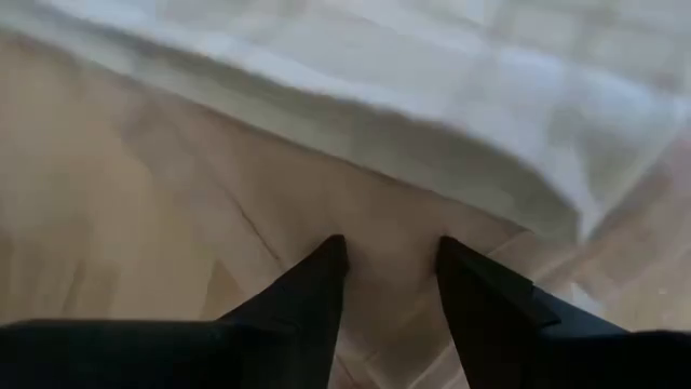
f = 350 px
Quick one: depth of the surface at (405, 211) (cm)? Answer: ~10.9 cm
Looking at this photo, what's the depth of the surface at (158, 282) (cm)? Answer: ~11.3 cm
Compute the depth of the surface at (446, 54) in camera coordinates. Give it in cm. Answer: ~10.4 cm
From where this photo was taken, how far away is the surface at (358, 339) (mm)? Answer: ~113 mm
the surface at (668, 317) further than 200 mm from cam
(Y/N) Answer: N
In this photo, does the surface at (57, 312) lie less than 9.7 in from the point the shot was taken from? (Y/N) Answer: Y
